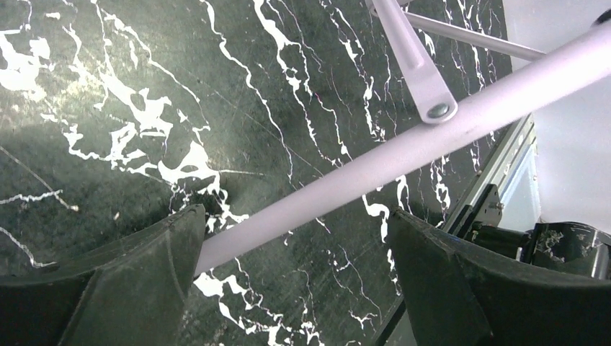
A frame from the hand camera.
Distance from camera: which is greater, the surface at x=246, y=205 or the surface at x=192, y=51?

surface at x=246, y=205

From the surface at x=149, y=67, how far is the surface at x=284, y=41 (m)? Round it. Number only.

0.09

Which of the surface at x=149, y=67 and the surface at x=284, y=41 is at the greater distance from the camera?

surface at x=284, y=41

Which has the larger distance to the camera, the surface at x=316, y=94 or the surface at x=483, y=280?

surface at x=316, y=94

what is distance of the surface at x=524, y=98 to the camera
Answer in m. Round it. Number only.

0.09

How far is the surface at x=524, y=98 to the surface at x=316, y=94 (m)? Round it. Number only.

0.16

